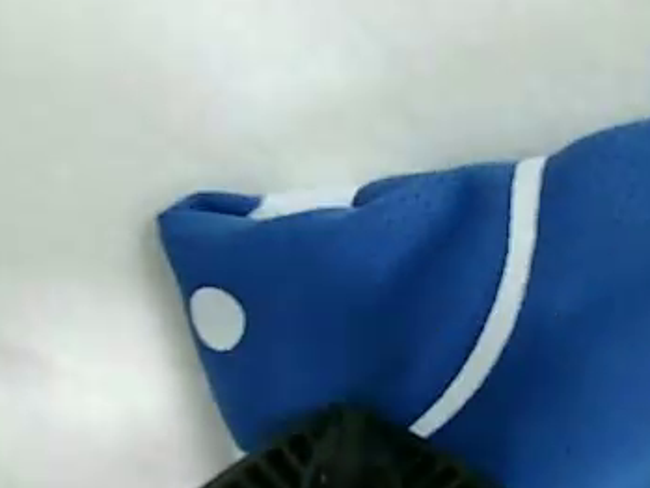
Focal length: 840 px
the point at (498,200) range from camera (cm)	12.2
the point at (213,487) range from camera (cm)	10.8
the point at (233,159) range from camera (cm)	14.2
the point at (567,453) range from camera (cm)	13.2
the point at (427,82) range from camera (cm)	13.6
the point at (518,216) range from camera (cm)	12.2
